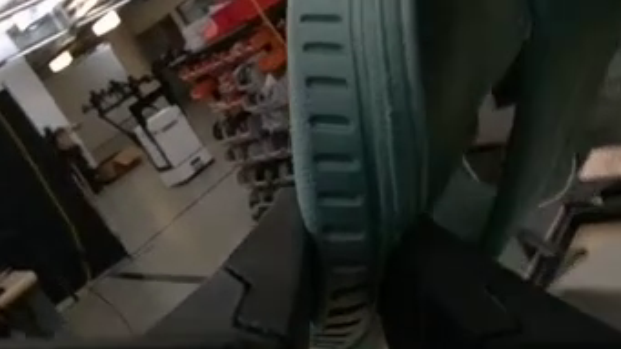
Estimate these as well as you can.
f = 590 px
(1) Could you estimate how far the spot at pixel (223,328) is from the camera? I need it in centimeters. Digits only.
Solution: 6
(2) So is the spot at pixel (126,113) further from the camera than 200 centimetres, would you say? Return a boolean.
Solution: true
(3) i need the depth for the spot at pixel (28,69)
I need it in centimeters. Digits only.
Solution: 442
(4) What is the depth value of the spot at pixel (99,122)? I need it in centimeters. Digits only.
Solution: 445
(5) From where this photo was taken, how far away is the spot at pixel (99,44)? I need it in centimeters. Digits only.
Solution: 457
(6) how far the spot at pixel (328,24) from the spot at pixel (223,328)
I need it in centimeters. Digits only.
Solution: 5
(7) Find the distance between the spot at pixel (328,24) and the camera. I need it in centimeters. Digits only.
Solution: 9
